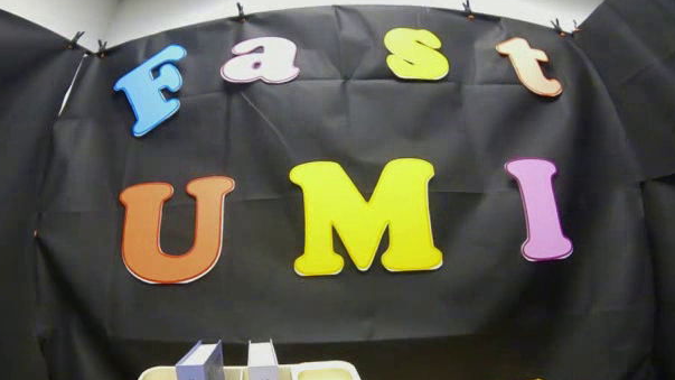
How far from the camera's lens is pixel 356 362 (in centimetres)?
68.2

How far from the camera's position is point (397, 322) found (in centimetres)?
71.9

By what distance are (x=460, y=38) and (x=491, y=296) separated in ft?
2.89

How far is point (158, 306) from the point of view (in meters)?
0.69

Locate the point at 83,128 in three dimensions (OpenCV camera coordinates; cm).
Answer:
(-72.6, -26.5, 86.7)

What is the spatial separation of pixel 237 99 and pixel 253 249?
46.7 cm

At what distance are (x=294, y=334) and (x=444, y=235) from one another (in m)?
0.42

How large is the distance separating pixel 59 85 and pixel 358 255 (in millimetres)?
1112

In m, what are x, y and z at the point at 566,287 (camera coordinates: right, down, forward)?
(0.597, 0.228, 0.752)

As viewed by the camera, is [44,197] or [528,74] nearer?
[44,197]

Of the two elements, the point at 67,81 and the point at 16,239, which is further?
the point at 67,81

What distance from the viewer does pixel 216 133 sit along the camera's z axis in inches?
34.64

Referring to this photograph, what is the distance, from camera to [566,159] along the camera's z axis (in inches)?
33.06

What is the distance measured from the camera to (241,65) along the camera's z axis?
38.10 inches

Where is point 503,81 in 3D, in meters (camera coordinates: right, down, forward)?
(0.485, -0.391, 0.939)

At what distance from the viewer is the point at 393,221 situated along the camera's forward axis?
80.0 centimetres

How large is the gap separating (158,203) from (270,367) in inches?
24.82

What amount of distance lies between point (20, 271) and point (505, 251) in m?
1.20

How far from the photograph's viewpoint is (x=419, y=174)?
2.766 ft

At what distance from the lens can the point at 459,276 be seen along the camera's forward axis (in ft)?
2.48

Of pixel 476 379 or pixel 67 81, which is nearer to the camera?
pixel 476 379
